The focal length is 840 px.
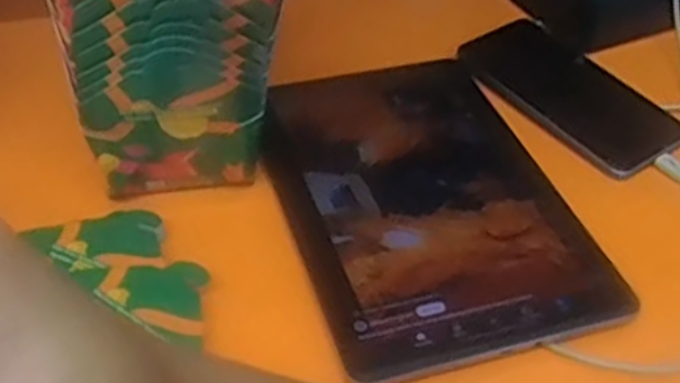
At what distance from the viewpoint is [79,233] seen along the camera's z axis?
0.47m

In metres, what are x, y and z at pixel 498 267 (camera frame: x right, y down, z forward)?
(0.087, 0.042, 0.458)

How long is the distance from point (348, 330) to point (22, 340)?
30.1cm

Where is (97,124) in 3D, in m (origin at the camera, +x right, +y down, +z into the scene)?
(-0.128, -0.035, 0.443)

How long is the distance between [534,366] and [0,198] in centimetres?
32.7

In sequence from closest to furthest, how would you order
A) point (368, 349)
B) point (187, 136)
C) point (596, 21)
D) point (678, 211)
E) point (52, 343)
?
point (52, 343) → point (368, 349) → point (187, 136) → point (678, 211) → point (596, 21)

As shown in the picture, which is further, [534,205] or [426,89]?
[426,89]

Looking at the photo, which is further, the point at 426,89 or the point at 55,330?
the point at 426,89

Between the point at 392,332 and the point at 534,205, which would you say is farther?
the point at 534,205

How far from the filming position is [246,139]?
1.605 feet

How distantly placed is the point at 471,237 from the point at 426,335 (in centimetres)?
7.4

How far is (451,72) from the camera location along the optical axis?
1.928ft

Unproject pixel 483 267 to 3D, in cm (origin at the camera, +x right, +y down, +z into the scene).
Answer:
(7.8, 4.2, 45.6)

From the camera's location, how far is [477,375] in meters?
0.42

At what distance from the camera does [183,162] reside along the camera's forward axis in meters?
0.48

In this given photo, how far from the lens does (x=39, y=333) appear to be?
13.3cm

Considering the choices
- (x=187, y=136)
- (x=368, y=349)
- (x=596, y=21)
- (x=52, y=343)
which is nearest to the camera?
(x=52, y=343)

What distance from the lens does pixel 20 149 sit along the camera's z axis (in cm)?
52.7

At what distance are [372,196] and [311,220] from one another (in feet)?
0.14

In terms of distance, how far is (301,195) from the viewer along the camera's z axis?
1.622ft

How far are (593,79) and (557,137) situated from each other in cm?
7.2

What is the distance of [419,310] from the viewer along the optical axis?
43.5cm
